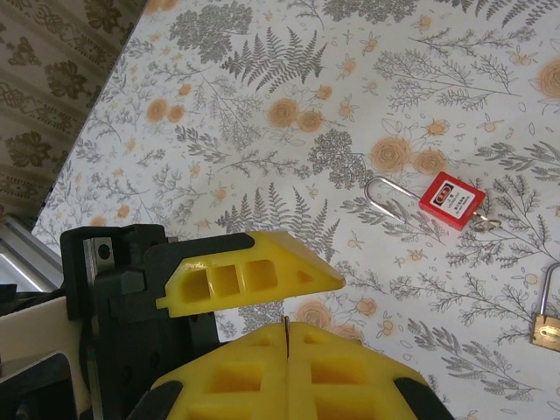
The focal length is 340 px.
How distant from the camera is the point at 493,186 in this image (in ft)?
1.06

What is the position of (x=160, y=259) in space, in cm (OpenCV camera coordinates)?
(-4.4, 1.8, 12.2)

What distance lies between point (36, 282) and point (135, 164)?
9.99 inches

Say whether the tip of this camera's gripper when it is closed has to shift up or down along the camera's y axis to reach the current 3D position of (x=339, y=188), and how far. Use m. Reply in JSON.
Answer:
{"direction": "up", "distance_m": 0.059}

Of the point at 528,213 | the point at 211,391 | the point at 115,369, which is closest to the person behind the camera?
the point at 211,391

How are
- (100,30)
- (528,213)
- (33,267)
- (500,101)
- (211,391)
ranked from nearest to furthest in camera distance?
(211,391) < (528,213) < (500,101) < (33,267) < (100,30)

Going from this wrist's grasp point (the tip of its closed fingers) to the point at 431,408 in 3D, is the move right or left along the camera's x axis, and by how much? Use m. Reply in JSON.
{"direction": "right", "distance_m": 0.023}

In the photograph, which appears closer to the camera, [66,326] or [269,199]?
[66,326]

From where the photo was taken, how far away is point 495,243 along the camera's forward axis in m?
0.31

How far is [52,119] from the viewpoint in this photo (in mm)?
613

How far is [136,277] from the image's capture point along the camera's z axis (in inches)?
4.81

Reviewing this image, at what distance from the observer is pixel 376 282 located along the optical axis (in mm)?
344

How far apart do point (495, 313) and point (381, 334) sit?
10.3cm

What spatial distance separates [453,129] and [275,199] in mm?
207

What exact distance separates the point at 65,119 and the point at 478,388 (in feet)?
2.43

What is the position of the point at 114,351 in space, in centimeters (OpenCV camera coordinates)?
(-6.0, 5.0, 12.1)

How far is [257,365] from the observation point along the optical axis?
0.07 meters

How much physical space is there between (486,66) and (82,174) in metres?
0.59

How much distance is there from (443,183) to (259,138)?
0.23m

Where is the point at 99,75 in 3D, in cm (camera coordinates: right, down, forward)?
(-35.4, -25.9, 65.3)

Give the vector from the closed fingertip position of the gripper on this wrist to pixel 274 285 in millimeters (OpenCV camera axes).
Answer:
(-4, -9, 28)

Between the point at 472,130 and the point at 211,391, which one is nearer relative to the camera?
the point at 211,391

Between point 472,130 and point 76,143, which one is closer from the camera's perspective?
point 472,130

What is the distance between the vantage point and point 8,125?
1.846 ft

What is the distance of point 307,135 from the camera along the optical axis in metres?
0.41

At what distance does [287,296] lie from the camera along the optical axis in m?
0.12

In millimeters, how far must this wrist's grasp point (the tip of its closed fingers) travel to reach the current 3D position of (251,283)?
32
